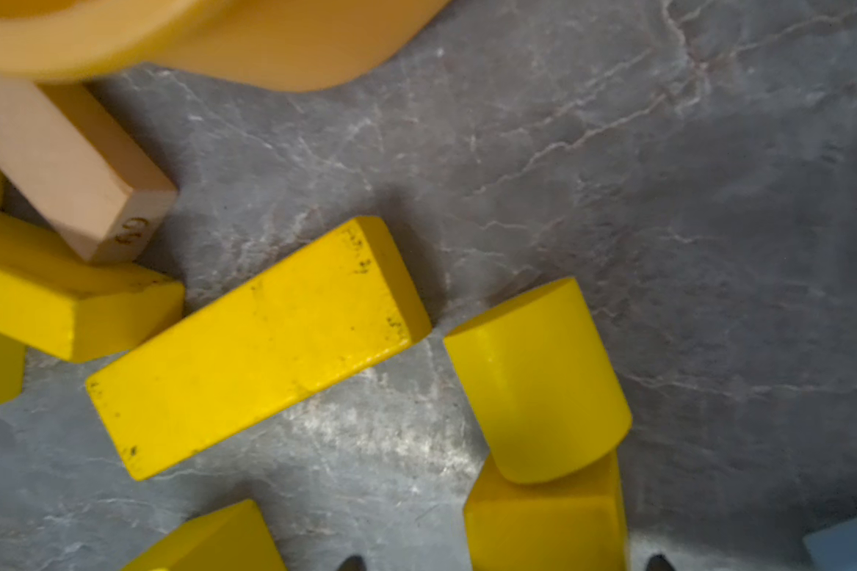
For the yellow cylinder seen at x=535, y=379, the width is 2.8 centimeters.
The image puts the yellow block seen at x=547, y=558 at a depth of 9.5 centimeters.
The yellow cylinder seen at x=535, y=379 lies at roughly 9.2 centimeters from the camera.
